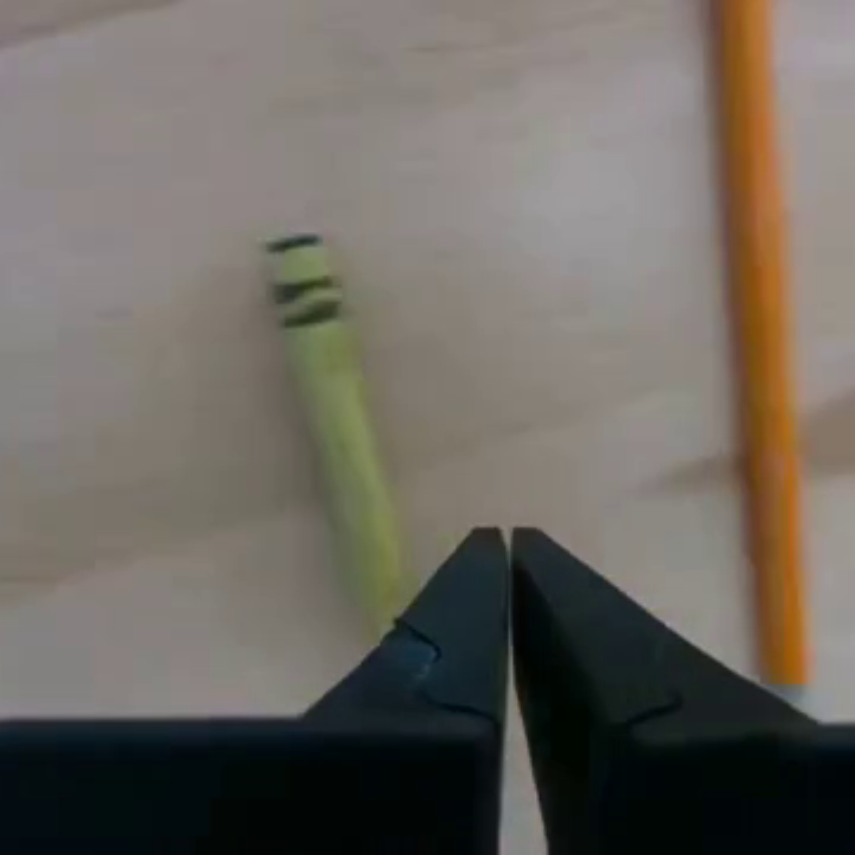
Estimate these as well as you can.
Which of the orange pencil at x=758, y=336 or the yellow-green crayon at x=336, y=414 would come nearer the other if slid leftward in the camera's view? The orange pencil.
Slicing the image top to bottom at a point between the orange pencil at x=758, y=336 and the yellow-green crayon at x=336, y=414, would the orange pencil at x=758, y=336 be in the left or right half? Right.
